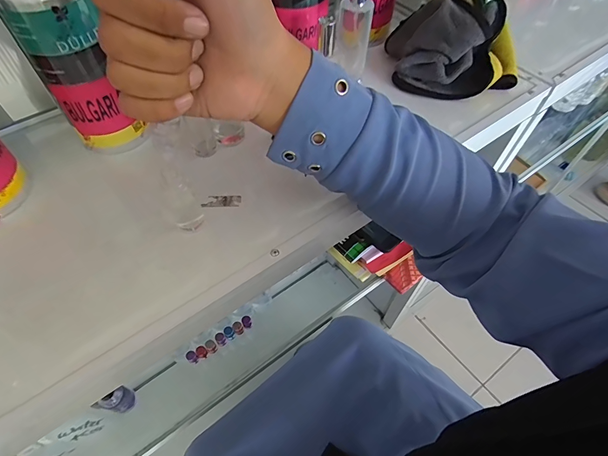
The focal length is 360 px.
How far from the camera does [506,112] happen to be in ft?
1.443

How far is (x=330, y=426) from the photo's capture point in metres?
0.521

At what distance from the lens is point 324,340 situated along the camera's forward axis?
1.959 ft

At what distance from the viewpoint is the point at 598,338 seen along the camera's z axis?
0.232m

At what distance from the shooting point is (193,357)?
0.533m

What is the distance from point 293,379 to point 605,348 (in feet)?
1.439

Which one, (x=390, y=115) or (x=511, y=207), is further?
(x=511, y=207)

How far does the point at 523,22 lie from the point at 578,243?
735 millimetres

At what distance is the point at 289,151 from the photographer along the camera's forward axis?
260mm

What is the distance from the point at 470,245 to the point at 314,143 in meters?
0.157

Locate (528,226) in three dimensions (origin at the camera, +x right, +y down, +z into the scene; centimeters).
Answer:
(16.8, 0.0, 27.2)

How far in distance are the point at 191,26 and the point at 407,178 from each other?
170 mm

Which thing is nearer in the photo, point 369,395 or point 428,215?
point 428,215

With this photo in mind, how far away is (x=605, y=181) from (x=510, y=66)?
1385 millimetres

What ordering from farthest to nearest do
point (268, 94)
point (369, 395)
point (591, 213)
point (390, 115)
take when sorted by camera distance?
point (591, 213), point (369, 395), point (390, 115), point (268, 94)

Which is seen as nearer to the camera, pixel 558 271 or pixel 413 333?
pixel 558 271

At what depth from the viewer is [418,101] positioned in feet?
1.372

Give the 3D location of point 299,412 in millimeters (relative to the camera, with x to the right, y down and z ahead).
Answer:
(-7, 290, 543)

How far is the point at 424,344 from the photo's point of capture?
3.757 ft

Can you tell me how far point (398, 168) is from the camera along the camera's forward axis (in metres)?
0.264

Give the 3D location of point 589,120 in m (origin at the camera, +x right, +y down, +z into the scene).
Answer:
(0.919, -0.343, 1.191)

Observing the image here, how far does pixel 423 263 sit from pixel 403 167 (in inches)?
4.46

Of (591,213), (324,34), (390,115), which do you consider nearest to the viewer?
(390,115)
